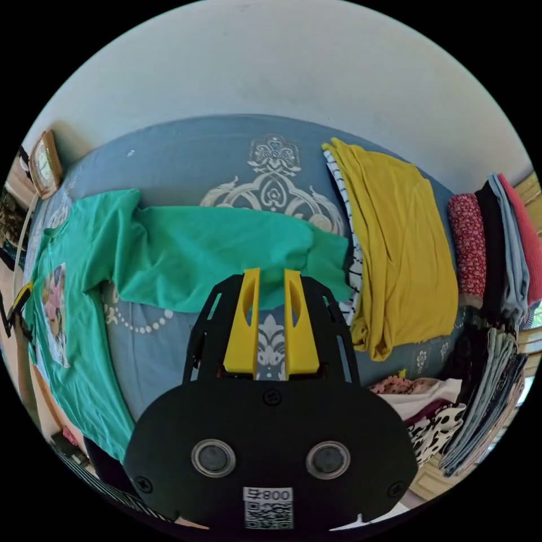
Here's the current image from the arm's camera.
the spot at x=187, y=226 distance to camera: 20.1 cm
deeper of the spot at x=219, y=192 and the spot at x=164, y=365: the spot at x=219, y=192
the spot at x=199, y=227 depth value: 20.3 cm
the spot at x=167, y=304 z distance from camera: 18.1 cm
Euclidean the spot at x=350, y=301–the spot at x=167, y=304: 24.5 cm
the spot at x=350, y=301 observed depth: 19.5 cm
